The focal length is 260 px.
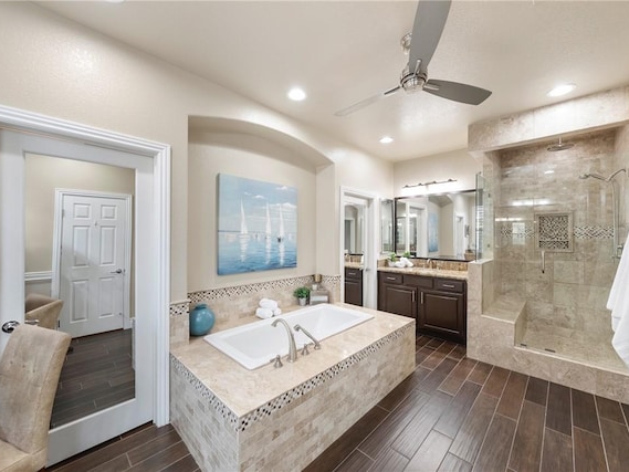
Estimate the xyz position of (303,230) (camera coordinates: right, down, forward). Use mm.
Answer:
(-137, -76, 3594)

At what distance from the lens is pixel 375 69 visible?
2.11 m

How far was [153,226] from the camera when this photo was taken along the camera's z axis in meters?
2.10

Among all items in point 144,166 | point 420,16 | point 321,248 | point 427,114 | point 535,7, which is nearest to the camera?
point 420,16

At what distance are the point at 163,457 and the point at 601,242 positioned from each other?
4907 millimetres

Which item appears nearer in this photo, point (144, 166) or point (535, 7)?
point (535, 7)

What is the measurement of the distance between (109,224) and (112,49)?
1.22 metres

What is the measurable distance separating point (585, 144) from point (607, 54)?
1838 millimetres

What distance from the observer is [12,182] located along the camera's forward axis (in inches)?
62.9

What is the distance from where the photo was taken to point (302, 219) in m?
3.58

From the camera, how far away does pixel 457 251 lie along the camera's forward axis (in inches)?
164

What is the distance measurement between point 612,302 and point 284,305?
3052 millimetres

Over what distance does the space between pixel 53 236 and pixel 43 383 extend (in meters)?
0.91

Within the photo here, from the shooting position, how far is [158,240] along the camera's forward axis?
207 cm

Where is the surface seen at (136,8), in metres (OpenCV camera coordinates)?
(-1.07, -1.38, 1.63)

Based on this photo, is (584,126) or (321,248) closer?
(584,126)

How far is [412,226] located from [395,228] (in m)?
0.31

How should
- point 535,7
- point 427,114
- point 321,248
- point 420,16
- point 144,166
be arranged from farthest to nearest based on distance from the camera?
point 321,248, point 427,114, point 144,166, point 535,7, point 420,16

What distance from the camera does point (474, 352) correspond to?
3027 mm

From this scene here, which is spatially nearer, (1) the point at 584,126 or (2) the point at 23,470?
(2) the point at 23,470

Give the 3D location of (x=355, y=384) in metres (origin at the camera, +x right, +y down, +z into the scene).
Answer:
(0.33, 1.16, 2.04)

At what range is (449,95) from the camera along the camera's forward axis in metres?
1.76

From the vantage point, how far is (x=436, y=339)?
11.9 feet
